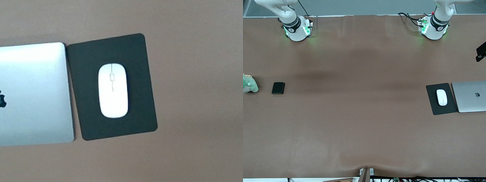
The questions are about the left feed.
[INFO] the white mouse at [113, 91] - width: 58 mm
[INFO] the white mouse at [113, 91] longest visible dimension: 111 mm
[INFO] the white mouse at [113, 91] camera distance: 625 mm
